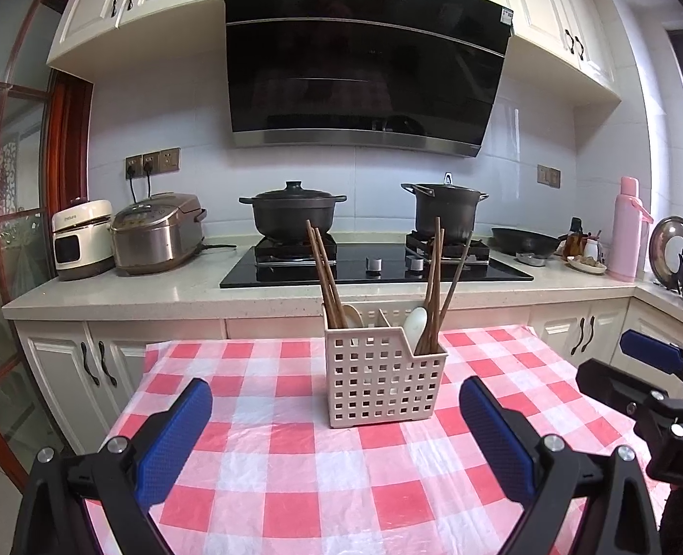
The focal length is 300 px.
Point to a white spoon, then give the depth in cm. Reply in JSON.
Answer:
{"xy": [351, 314], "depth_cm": 38.7}

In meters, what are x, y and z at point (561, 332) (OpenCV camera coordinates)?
(0.661, 0.153, 0.721)

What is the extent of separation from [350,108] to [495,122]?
0.692 m

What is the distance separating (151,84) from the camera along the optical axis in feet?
2.809

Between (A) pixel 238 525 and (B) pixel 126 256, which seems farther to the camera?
(B) pixel 126 256

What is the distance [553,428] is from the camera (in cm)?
31.4

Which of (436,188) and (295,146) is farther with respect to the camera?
(295,146)

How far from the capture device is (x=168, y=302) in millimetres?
533

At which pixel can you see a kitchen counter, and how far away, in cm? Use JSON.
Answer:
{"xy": [140, 298], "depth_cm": 55.0}

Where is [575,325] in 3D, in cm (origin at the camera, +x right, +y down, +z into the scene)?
(72.8, 13.4, 72.3)

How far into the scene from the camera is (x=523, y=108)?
1.068 m

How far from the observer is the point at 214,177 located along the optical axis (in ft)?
3.348

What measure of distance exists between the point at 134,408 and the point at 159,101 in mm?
1130

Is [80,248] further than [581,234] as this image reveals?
No

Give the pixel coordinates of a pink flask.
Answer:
(629, 229)

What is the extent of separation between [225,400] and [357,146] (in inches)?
38.23

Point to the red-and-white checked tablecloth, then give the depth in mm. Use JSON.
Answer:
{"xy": [288, 488], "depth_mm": 259}

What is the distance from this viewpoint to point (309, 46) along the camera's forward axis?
70.7cm

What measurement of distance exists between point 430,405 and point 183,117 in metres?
1.213

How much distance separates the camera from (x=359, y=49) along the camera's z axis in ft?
2.386

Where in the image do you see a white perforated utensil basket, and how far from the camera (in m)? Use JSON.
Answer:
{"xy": [384, 382], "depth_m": 0.340}

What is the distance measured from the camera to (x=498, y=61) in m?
0.731
